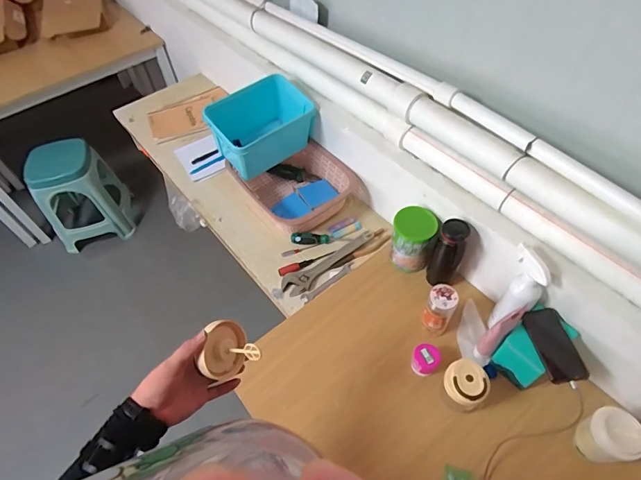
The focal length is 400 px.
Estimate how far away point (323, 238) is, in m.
1.119
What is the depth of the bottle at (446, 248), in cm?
93.0
